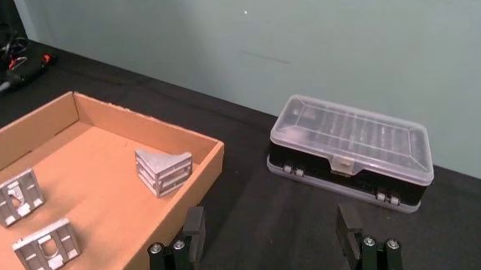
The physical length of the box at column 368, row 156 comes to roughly six inches.
